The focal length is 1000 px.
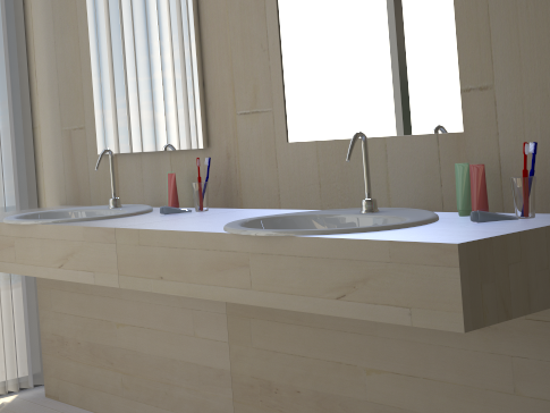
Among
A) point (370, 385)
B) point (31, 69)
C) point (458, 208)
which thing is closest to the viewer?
point (458, 208)

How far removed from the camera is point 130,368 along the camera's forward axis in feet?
11.9

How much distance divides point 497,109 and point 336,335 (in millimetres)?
774

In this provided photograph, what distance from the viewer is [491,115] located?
2.57 meters

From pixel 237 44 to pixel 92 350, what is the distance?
4.41 feet

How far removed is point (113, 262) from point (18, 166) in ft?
4.55

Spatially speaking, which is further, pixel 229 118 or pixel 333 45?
pixel 229 118

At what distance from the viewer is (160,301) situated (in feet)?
11.3

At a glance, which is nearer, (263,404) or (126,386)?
(263,404)

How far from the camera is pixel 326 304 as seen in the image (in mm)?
2309

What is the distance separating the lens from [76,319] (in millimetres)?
3877

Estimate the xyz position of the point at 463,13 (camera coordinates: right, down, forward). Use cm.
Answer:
(48, -49, 259)

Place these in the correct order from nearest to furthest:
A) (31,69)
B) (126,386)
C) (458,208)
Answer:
(458,208) < (126,386) < (31,69)

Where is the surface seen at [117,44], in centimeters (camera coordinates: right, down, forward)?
(-59, -60, 369)

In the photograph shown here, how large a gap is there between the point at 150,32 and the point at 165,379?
1216mm

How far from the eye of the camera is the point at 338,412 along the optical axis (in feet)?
9.47

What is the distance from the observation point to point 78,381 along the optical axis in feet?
12.8

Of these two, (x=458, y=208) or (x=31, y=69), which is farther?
(x=31, y=69)

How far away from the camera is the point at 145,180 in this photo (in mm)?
3679

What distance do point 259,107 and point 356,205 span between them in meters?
0.49

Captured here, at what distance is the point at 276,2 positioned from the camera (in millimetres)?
3082

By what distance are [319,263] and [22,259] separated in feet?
4.60

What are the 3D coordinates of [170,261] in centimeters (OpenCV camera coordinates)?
(-28, 15, 273)
